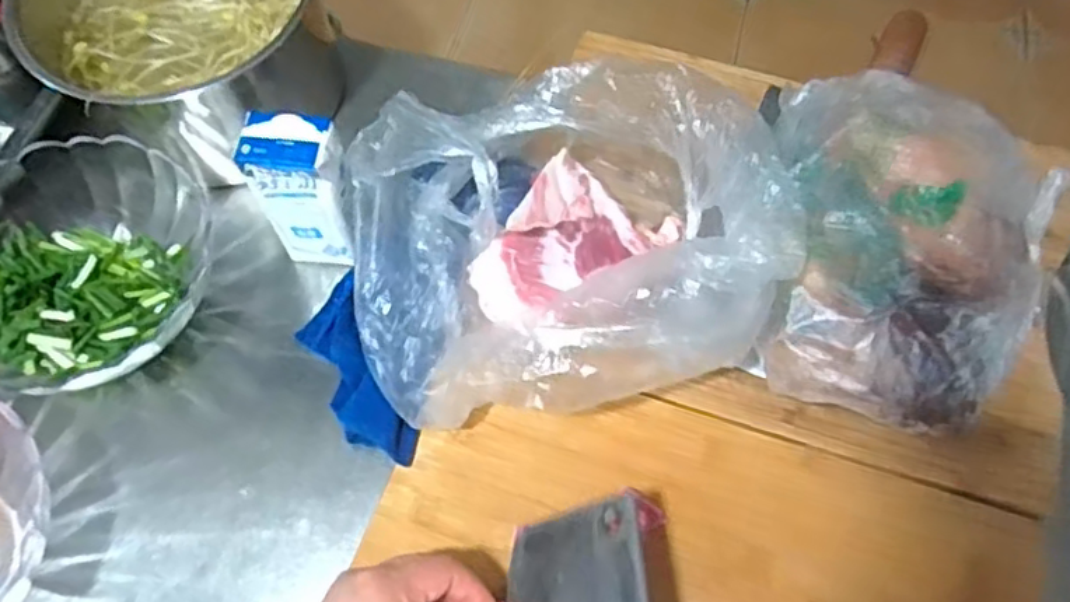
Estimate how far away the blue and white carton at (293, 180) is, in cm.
56.3
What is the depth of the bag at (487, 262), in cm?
52.8
